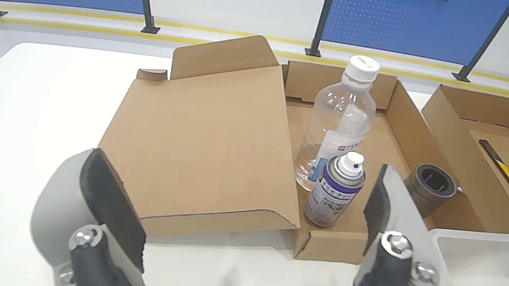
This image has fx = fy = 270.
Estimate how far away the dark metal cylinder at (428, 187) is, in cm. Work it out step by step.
Physical span: about 4.8 cm
Edge pixels: (414, 169), (441, 203)
Span in the image = sqrt((441 - 414)^2 + (203 - 169)^2) = 43 px
Depth = focal length * physical span / span in the image = 270 * 4.8 / 43 = 30.1 cm
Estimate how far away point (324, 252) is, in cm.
28.6
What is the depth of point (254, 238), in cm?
31.6
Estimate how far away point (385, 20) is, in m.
2.148
